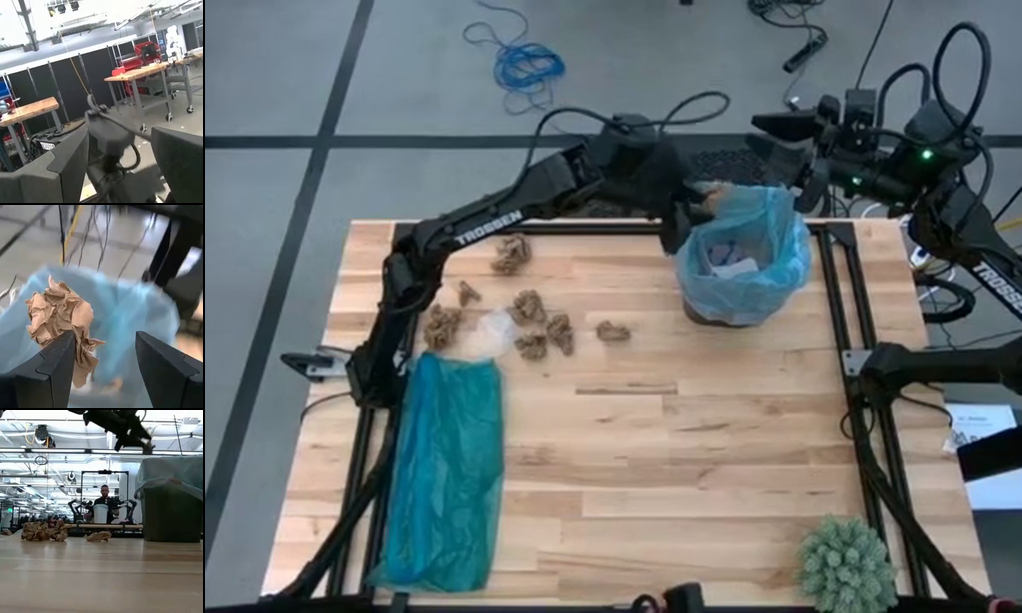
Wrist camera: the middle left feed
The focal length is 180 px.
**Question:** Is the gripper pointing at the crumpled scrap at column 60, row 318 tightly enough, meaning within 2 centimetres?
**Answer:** No

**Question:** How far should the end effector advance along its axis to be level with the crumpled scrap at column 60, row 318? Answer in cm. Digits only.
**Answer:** 1.8

